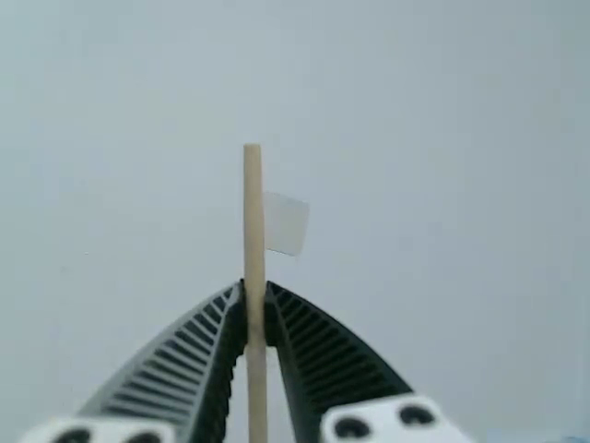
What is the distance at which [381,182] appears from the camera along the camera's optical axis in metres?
0.456

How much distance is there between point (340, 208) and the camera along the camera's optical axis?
1.468ft

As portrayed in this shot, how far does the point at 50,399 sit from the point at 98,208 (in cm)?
17.1

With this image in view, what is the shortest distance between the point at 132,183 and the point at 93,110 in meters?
0.070

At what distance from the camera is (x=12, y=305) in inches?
13.95

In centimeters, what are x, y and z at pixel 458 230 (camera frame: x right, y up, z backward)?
(19.0, -0.5, -48.3)

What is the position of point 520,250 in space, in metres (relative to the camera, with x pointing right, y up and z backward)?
(0.271, -0.029, -0.502)

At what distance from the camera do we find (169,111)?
0.387 meters

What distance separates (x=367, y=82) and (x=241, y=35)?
0.138 m

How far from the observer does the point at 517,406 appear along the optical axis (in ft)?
1.709

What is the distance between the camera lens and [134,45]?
0.372 metres

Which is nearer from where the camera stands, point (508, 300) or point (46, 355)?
point (46, 355)

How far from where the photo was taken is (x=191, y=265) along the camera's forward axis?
1.315ft

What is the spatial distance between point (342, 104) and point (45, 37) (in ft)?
0.901

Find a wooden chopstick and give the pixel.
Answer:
(251, 212)

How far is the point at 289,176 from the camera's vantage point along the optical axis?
0.427m

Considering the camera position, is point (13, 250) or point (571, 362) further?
point (571, 362)
